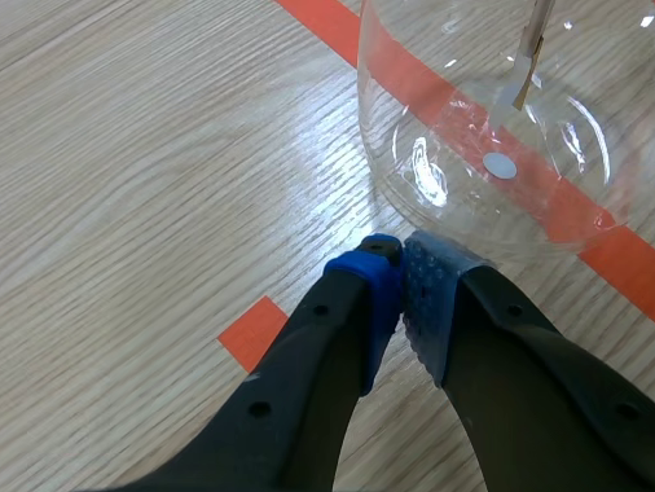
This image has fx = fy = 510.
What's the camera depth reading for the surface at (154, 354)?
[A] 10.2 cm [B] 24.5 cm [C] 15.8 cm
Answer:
C
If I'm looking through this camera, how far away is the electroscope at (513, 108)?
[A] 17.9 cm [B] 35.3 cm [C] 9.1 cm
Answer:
A
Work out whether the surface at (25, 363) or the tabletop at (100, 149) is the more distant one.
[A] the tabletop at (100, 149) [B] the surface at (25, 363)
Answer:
A
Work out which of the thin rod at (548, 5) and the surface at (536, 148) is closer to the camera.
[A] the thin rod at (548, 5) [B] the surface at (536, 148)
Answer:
A
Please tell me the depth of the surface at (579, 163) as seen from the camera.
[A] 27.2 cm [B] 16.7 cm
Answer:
B
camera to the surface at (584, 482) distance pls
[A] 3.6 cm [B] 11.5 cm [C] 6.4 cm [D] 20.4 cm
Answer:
C
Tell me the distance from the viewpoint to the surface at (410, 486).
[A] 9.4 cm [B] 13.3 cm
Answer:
B
